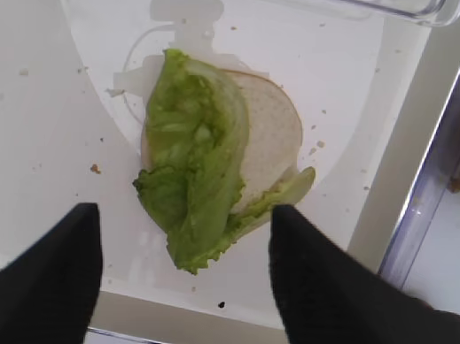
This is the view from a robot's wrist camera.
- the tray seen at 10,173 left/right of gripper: Left
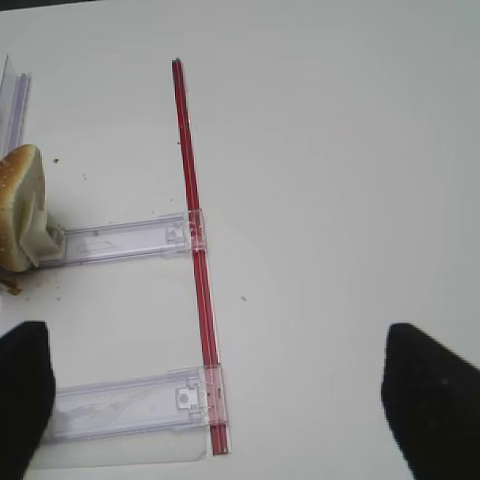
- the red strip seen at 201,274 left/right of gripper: Left
